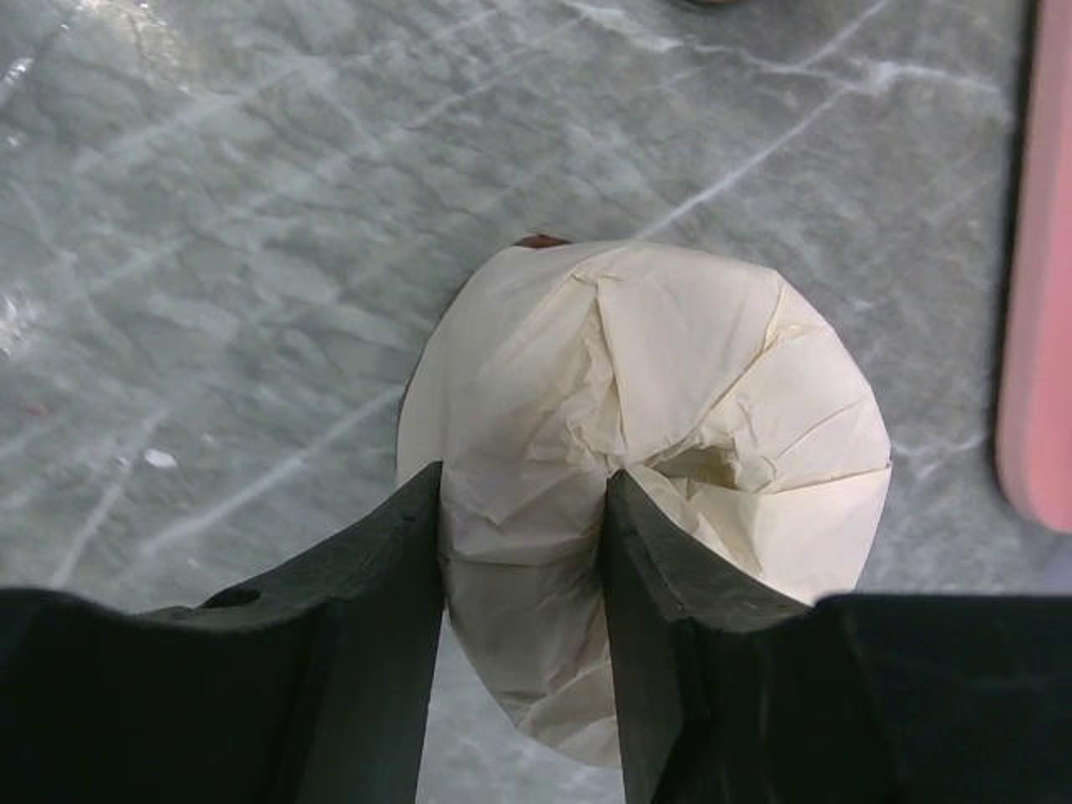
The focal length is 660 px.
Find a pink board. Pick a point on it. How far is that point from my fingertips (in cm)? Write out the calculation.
Where the fingertips would meet: at (524, 480), depth ≈ 14.9 cm
Pink board: at (1035, 381), depth ≈ 35.3 cm
Forward = object depth - fingertip depth = 35.3 - 14.9 = 20.4 cm
Right of the fingertips ≈ 26.9 cm
Down from the fingertips ≈ -2.8 cm
Straight-line distance = sqrt(forward^2 + right^2 + down^2) = sqrt(20.4^2 + 26.9^2 + (-2.8)^2) = 33.9 cm
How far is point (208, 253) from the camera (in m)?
0.200
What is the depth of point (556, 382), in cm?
13.5
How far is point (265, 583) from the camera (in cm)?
8.1
